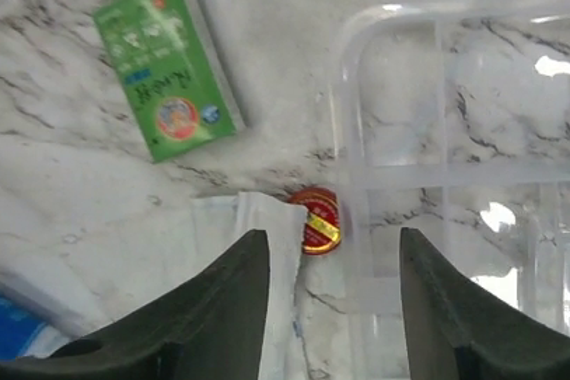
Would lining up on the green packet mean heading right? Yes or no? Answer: No.
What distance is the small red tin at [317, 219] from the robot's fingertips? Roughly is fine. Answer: 6 cm.
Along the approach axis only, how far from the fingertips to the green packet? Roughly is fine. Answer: 7 cm.
